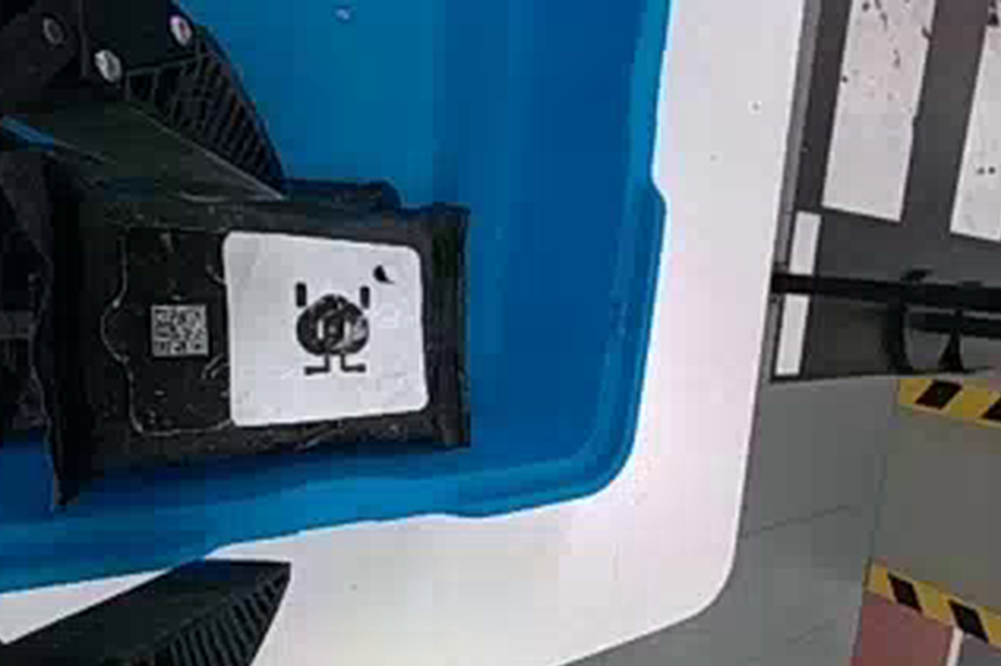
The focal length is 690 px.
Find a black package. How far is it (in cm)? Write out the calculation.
Position in the image: (254, 326)
Edges: (41, 333), (461, 327)
Apparent size = √((461 − 41)² + (333 − 327)²) = 420 px
Physical size ≈ 12.4 cm
Distance = focal length × physical size ÷ apparent size = 690 × 12.4 ÷ 420 = 20.4 cm
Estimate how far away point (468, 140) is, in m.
0.29
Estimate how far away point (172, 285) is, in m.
0.19
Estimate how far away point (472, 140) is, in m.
0.29
